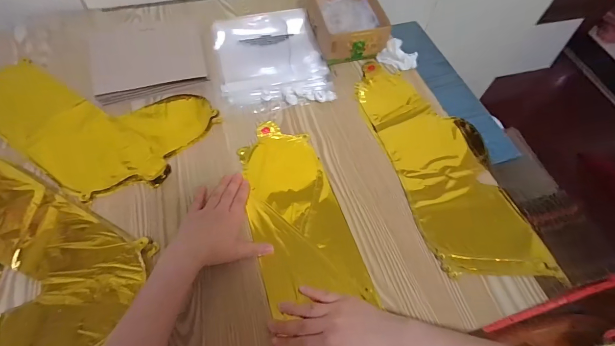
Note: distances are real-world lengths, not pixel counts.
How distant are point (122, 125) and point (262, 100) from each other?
24.3 centimetres

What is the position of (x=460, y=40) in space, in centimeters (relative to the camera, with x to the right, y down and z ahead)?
(70.0, -60.6, 139.4)

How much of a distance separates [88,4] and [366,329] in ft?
2.749

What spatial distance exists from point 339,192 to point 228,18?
459mm

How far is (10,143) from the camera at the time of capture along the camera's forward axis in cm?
49.8

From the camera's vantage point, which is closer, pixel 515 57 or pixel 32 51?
pixel 32 51

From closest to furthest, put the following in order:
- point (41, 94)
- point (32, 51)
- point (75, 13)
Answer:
1. point (41, 94)
2. point (32, 51)
3. point (75, 13)

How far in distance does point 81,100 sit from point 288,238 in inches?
17.77

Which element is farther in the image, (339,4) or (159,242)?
(339,4)

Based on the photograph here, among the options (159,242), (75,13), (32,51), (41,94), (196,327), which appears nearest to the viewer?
(196,327)

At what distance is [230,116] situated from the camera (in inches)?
21.20

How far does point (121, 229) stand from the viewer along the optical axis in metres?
0.433

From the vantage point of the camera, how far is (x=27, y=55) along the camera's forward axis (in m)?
0.592

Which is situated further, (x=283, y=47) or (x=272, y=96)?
(x=283, y=47)

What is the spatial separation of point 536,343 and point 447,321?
0.509 metres

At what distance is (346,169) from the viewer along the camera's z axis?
500 millimetres

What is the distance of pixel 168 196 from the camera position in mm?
462

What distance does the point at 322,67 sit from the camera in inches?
23.59

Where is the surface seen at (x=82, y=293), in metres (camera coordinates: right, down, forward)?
(-0.278, 0.149, 0.375)

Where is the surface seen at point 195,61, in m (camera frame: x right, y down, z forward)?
(-0.215, -0.215, 0.586)

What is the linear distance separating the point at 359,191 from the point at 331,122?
0.468ft

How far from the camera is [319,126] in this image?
0.539 m

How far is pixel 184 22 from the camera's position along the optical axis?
2.046 feet
